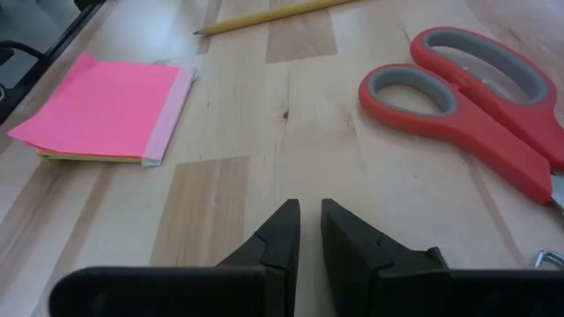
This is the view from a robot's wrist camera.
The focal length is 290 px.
Measured at the fingertips, my distance to the scissors at (506, 129) is 3.3 inches.
